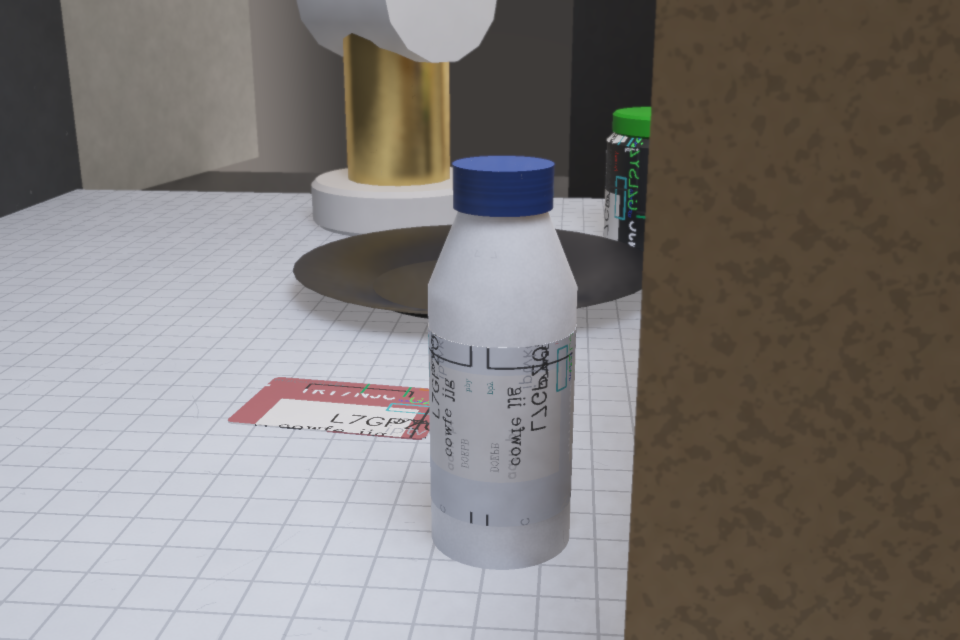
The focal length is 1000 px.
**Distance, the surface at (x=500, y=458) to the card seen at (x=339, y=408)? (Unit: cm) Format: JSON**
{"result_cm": 14.8}

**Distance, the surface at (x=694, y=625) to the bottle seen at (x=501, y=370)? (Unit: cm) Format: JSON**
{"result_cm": 13.0}

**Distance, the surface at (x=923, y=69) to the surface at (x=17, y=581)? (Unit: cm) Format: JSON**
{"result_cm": 28.4}

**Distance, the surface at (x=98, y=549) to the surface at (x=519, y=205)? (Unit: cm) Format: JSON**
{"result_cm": 17.5}

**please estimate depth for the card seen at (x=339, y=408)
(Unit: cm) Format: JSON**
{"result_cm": 43.1}

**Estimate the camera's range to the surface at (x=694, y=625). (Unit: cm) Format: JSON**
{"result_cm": 16.8}

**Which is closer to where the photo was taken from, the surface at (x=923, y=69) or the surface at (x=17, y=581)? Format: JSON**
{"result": "surface at (x=923, y=69)"}

